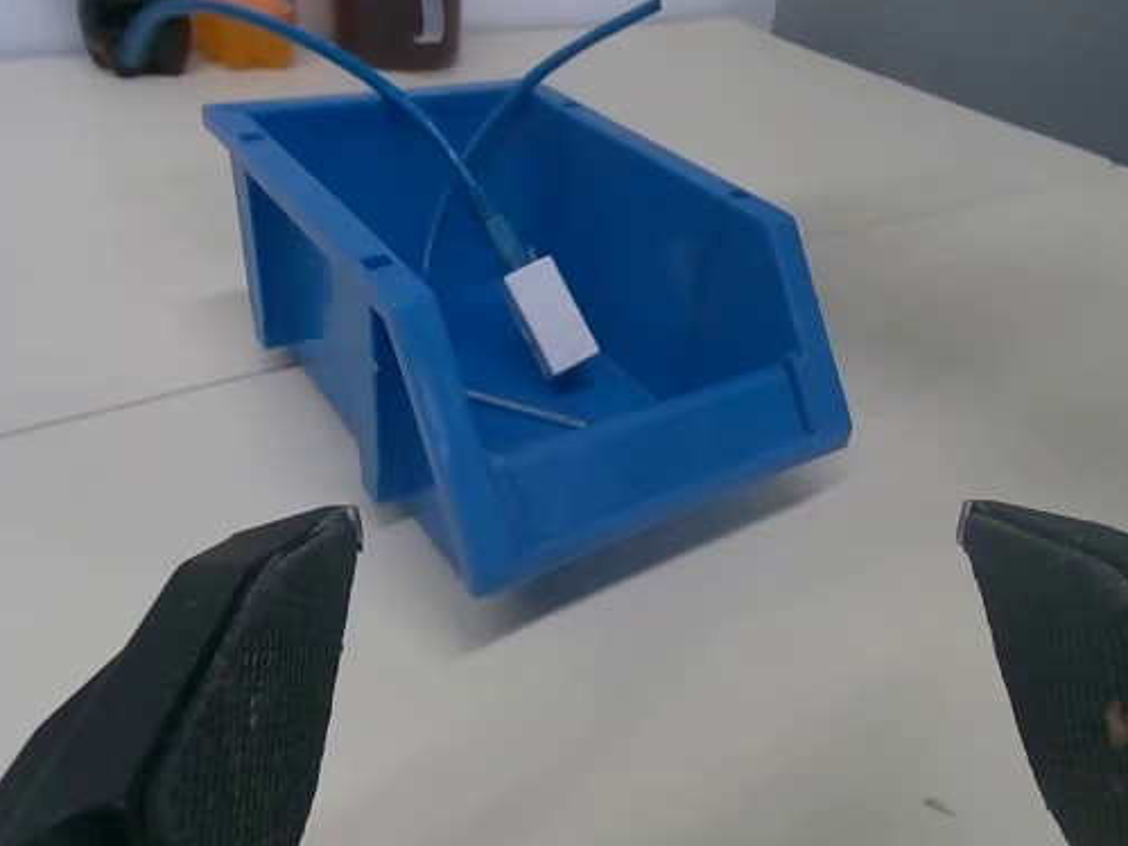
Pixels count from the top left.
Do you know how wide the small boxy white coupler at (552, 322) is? 1.8 centimetres
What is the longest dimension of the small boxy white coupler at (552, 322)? 3.5 centimetres
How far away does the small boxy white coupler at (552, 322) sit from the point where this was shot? 27.8 centimetres
